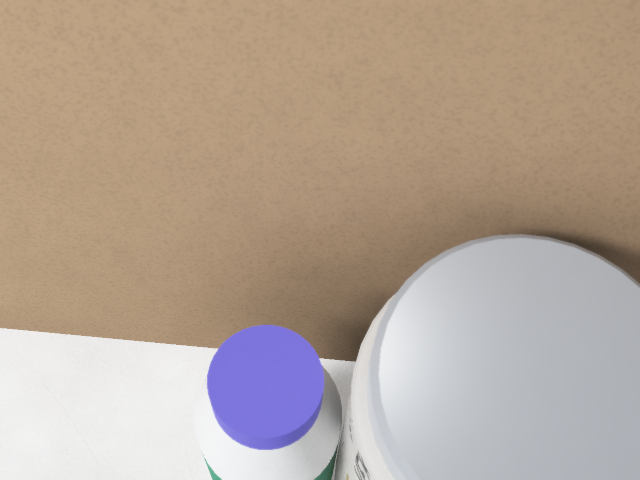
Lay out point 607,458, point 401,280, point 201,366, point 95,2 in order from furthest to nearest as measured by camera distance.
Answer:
1. point 201,366
2. point 401,280
3. point 607,458
4. point 95,2

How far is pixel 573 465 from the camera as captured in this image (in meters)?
0.207

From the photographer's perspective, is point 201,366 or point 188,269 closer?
point 188,269

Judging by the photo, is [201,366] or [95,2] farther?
[201,366]

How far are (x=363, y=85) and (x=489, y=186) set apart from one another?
0.049m

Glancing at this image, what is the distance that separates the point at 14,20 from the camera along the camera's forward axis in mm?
182

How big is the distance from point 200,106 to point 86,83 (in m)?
0.025

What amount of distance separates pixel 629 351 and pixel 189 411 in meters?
0.176

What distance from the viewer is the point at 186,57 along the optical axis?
18.8 centimetres

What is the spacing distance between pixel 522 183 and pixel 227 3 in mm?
87

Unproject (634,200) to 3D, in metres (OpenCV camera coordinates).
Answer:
(0.076, -0.010, 0.224)

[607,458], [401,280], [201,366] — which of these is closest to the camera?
[607,458]

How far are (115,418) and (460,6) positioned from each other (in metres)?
0.226

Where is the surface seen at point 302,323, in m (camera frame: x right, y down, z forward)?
(-0.006, 0.029, 0.319)

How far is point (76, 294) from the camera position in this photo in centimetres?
31.4

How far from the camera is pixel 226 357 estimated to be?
24.0 cm

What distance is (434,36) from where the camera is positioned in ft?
0.575

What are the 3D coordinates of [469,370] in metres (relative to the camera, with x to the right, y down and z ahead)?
(0.035, 0.030, 0.216)

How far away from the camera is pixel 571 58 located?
178mm

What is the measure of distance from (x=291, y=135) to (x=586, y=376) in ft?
0.289

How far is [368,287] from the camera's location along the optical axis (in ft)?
0.938

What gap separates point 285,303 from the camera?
11.97 inches

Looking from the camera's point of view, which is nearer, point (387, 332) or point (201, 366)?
point (387, 332)
